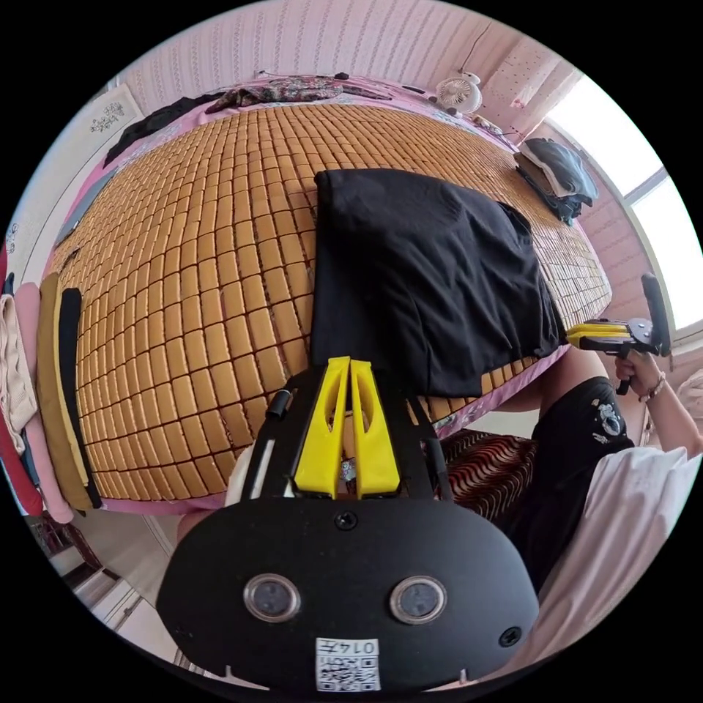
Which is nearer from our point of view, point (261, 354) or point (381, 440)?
point (381, 440)

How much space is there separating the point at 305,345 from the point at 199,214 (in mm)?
246

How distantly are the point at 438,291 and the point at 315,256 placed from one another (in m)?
0.14

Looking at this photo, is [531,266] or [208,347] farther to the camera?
[531,266]

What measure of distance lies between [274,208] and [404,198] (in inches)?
6.38

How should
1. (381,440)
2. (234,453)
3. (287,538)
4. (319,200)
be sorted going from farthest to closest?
(319,200) → (234,453) → (381,440) → (287,538)

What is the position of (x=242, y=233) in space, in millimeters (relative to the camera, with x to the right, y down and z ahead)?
(-133, -145, 195)

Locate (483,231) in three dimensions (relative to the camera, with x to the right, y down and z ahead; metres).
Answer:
(0.184, -0.182, 0.229)

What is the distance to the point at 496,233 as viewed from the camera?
23.6cm

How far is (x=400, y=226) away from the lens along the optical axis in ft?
0.64

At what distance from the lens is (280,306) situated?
0.19m

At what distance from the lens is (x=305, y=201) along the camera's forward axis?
21.7 centimetres

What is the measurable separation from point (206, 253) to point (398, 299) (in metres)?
0.22

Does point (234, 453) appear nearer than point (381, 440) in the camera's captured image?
No

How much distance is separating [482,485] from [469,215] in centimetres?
40.3

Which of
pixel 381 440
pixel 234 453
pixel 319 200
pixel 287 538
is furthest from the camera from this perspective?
pixel 319 200

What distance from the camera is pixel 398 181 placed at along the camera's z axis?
0.699 feet

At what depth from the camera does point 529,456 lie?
0.26 m

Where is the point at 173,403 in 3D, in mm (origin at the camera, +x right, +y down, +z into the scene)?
(-184, 45, 157)

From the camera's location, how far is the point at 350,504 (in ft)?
0.16

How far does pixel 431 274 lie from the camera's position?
7.70 inches

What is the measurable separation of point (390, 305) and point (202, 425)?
0.709ft

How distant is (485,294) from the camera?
8.81 inches
